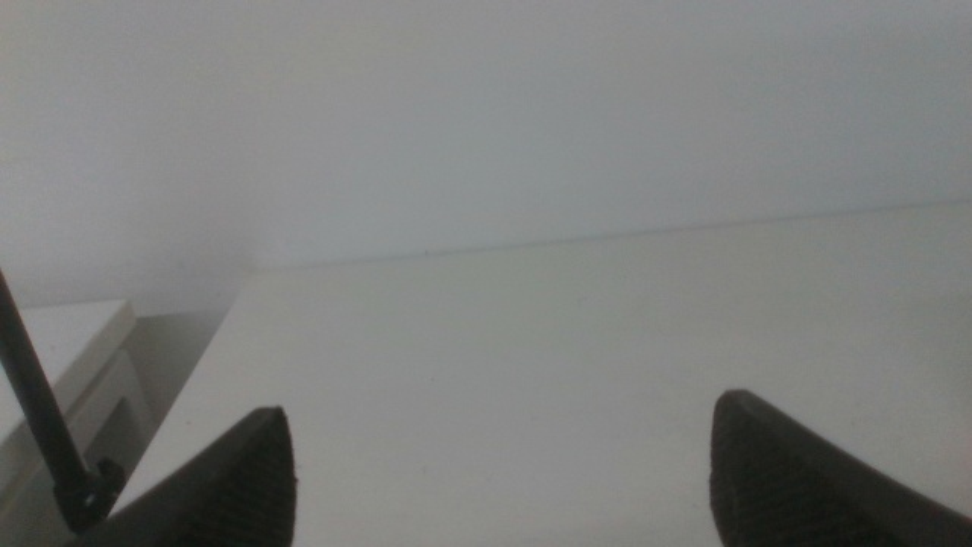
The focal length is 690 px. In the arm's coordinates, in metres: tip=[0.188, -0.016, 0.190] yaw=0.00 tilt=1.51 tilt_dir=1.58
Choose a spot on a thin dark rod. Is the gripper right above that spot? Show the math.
Thin dark rod: at (37, 403)
Where the gripper would land: below the picture
Offset right in the picture ≈ -0.295 m
Offset up in the picture ≈ 0.262 m
Picture right, in the arm's axes = (cos(yaw), sin(yaw)) = (cos(0.00), sin(0.00)) = (1.000, 0.000)
Picture up, in the arm's axes = (-sin(yaw), cos(yaw)) = (0.000, 1.000)
Move = offset right × picture right + offset up × picture up = -0.295 × (1.000, 0.000) + 0.262 × (0.000, 1.000) = (-0.295, 0.262) m
New position = tip + move = (0.188, -0.016) + (-0.295, 0.262) = (-0.107, 0.246) m
Distance to move = √((-0.295)² + 0.262²) = 0.395 m
Lined up (within 0.02 m)? 0.395 ≥ 0.02, so no
